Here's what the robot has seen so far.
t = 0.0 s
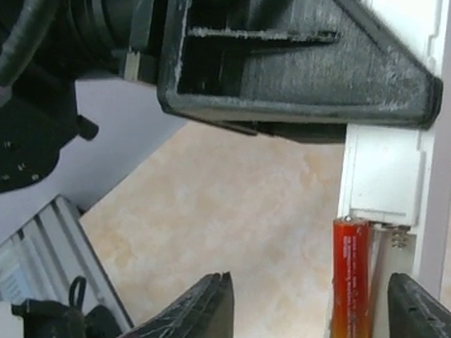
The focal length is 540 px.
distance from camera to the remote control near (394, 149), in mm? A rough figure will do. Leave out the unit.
149
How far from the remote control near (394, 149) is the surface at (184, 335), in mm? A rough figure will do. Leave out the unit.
83
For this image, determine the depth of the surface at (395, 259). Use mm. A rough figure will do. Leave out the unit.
148
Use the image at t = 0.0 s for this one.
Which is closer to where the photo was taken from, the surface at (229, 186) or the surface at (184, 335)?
surface at (184, 335)
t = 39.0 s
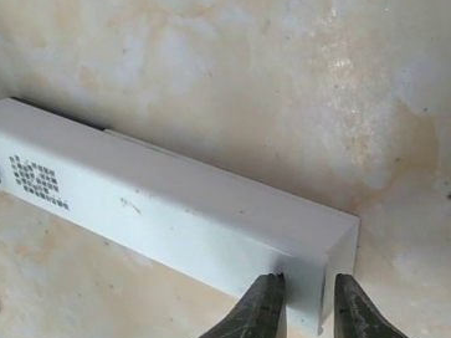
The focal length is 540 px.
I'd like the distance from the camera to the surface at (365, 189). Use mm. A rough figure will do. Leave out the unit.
149
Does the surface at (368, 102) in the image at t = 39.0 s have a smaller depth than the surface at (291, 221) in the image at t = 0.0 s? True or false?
True.
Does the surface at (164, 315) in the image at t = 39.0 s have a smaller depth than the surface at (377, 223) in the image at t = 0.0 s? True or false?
False.
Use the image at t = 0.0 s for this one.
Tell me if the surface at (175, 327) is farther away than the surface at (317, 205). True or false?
False.
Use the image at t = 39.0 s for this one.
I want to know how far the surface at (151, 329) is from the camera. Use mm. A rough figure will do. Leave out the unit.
255
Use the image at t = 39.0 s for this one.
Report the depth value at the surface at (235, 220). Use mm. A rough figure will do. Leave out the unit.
153
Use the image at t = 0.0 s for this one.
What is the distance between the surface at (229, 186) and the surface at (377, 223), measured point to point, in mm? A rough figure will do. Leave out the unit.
497
